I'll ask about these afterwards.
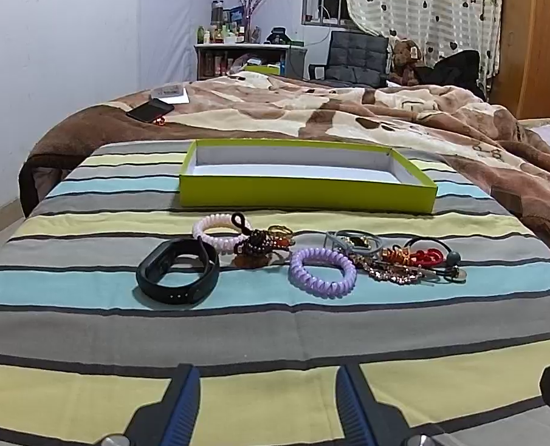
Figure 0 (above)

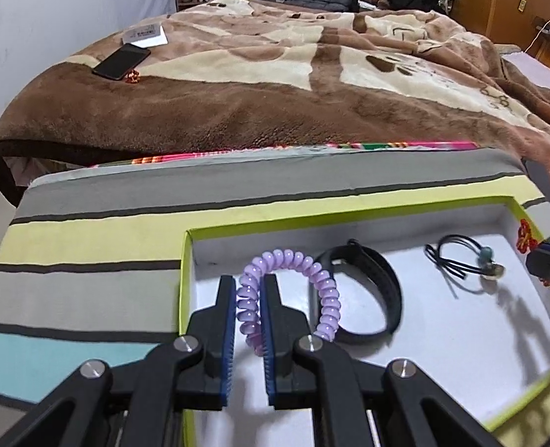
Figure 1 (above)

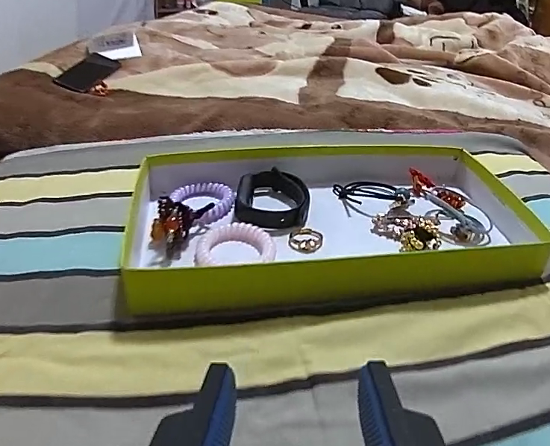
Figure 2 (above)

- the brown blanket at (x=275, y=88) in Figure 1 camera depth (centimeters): 52.0
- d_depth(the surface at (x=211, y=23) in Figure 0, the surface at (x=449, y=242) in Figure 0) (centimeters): 233.4
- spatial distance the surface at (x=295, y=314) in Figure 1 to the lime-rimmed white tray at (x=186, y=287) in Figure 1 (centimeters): 7.3
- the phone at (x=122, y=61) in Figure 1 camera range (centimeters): 55.7
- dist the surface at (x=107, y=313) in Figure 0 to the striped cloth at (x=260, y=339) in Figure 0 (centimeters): 10.3
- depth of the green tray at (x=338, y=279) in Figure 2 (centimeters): 25.3
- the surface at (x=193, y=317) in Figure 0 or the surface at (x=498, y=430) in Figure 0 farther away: surface at (x=193, y=317) in Figure 0
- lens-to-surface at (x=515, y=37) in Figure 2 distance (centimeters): 124.1
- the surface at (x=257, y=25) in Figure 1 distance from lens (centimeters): 80.0
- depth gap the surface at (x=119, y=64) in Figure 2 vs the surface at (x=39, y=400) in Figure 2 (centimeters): 71.5
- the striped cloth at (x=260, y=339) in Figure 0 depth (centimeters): 21.1
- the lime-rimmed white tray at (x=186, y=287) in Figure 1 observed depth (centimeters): 15.1
